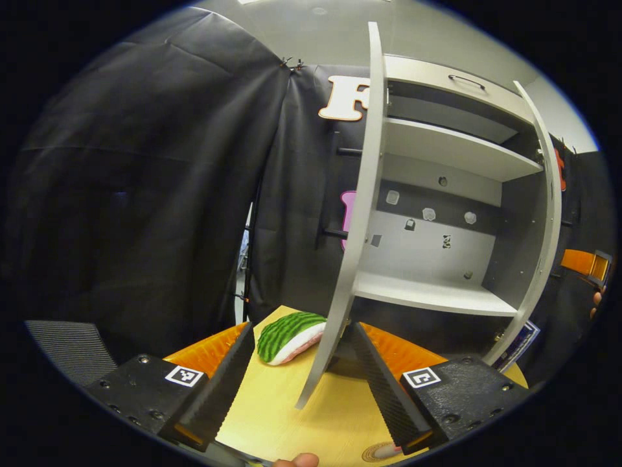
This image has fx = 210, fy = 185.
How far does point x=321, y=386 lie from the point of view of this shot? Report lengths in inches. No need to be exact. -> 15 inches
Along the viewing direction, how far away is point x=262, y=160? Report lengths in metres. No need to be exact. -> 0.75 metres
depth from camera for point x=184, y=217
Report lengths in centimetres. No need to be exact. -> 49 centimetres
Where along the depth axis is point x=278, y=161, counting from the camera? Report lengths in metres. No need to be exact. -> 0.78 metres
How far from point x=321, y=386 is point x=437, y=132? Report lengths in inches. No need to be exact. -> 30 inches
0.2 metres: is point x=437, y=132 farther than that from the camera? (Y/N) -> Y
